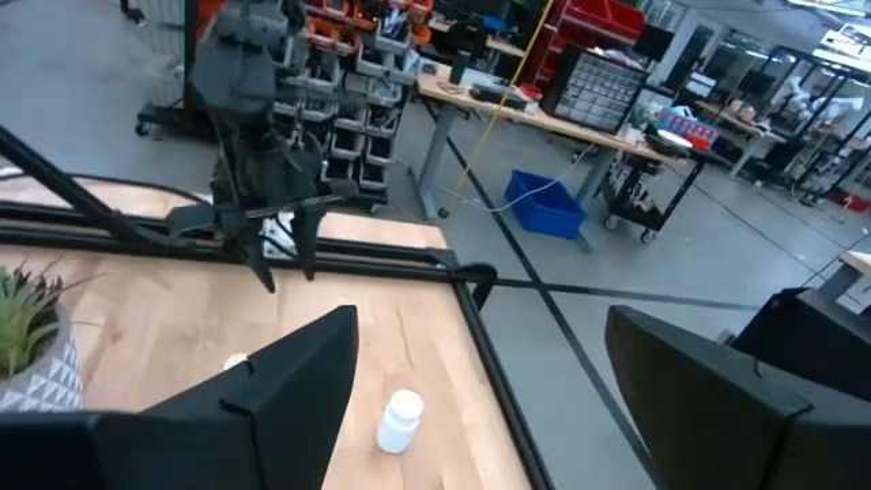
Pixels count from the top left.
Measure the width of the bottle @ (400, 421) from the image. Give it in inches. Maybe 1.5 in.
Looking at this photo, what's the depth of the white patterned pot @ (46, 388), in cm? Approximately 35.7 cm.
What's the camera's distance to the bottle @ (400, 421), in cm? It's 48.2 cm away.
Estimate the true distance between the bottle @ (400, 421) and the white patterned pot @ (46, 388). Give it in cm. roughly 31.4 cm
